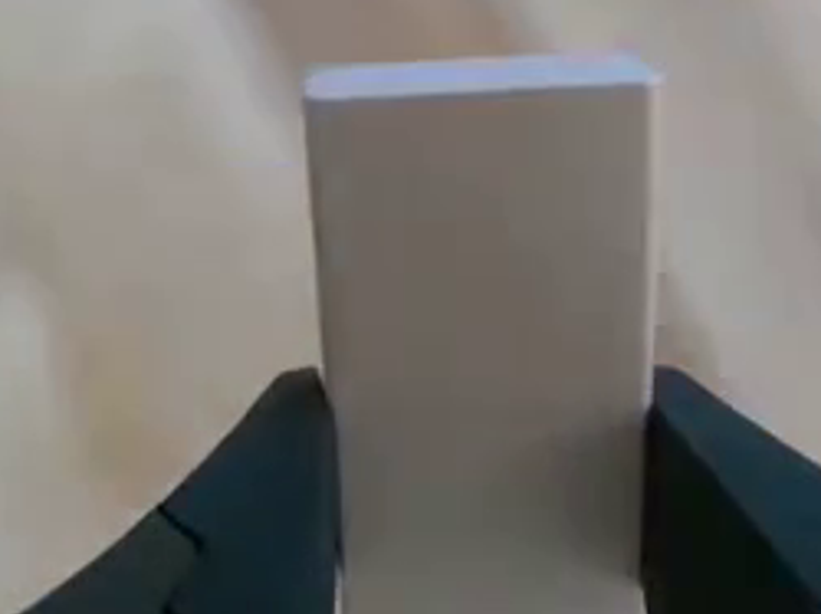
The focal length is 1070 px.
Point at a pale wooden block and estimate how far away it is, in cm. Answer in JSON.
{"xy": [477, 155], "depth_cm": 9.1}
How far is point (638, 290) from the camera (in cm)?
9.4
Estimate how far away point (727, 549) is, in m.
0.076
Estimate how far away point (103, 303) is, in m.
0.180
